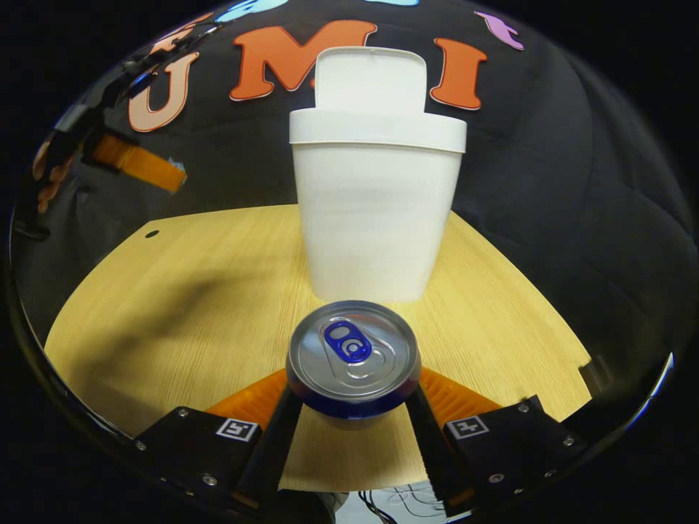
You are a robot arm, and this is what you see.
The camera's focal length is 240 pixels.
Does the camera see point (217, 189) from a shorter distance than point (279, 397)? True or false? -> False.
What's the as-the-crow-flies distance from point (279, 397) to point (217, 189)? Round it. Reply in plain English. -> The estimated distance from point (217, 189) to point (279, 397) is 67 centimetres.
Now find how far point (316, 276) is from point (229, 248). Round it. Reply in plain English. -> From point (229, 248) to point (316, 276) it is 25 centimetres.
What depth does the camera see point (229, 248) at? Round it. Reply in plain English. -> From the viewpoint of this photo, point (229, 248) is 45 centimetres away.
